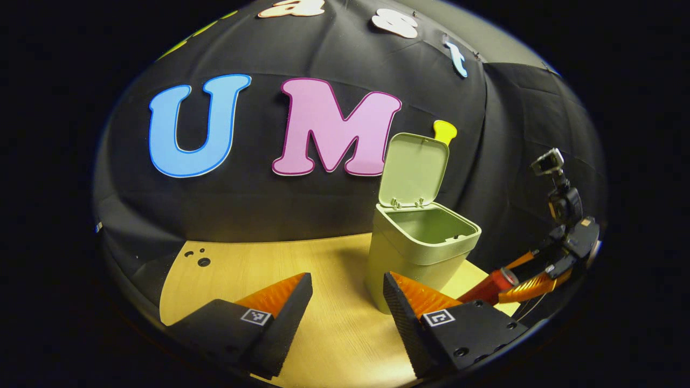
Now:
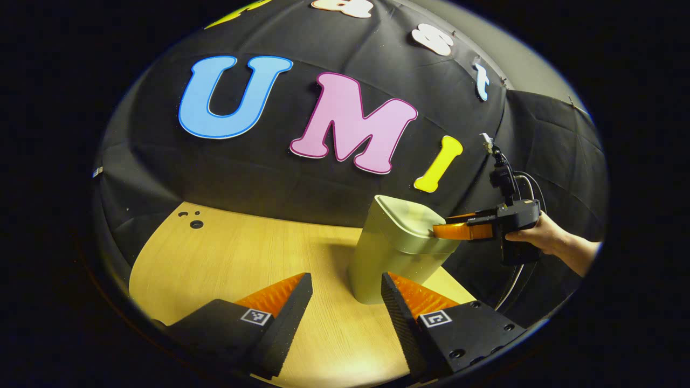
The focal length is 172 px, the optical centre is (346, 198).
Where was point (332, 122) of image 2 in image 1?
[310, 131]
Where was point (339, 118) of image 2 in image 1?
[318, 126]
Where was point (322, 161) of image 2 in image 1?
[311, 176]
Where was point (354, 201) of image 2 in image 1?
[356, 209]
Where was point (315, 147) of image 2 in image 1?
[300, 163]
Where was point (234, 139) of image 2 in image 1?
[213, 172]
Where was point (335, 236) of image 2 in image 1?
[344, 247]
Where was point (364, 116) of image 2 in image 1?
[344, 118]
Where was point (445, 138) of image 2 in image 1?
[436, 123]
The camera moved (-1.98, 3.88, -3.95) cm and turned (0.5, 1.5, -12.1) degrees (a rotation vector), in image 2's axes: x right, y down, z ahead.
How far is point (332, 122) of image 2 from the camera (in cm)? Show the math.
Match in image 1: (310, 131)
Lens distortion: too large to triangulate
Depth ≈ 44.2 cm
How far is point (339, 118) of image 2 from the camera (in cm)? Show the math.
Match in image 1: (318, 126)
Lens distortion: too large to triangulate
Depth ≈ 44.3 cm
